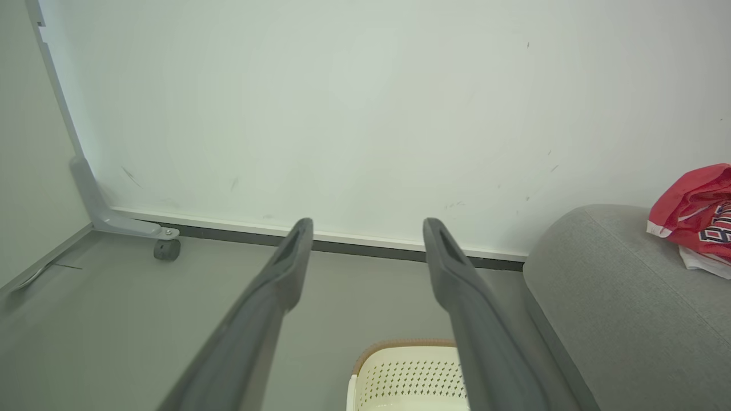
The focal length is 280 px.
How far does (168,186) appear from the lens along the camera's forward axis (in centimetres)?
68.7

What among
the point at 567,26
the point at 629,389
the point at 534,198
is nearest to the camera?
the point at 629,389

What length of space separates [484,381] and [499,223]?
78.5 cm

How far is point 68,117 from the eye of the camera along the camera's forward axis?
1.785 ft

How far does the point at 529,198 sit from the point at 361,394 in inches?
24.65

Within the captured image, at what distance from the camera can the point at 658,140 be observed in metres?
0.644

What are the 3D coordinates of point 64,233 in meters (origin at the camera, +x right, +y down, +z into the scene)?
(-0.686, 0.036, 0.578)

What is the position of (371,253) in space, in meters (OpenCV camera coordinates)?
(0.011, 0.105, 0.814)

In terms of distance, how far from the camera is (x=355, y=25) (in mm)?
520

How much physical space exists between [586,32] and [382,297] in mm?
730

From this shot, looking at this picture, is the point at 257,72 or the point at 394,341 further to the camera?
the point at 257,72

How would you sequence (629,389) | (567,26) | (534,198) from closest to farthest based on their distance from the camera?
(629,389)
(567,26)
(534,198)

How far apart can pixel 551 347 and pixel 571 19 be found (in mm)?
683

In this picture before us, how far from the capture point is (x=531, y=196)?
2.377 ft

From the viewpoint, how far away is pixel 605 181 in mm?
705

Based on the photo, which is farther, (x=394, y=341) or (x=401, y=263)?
(x=401, y=263)

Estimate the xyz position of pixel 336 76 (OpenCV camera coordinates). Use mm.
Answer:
(-65, -294, 567)

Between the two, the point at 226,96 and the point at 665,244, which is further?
the point at 226,96

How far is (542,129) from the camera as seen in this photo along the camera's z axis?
2.073ft

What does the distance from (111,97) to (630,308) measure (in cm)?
108.6

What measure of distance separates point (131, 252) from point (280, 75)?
0.595 meters

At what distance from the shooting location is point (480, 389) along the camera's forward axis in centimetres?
6.4

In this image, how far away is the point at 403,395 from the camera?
514 mm
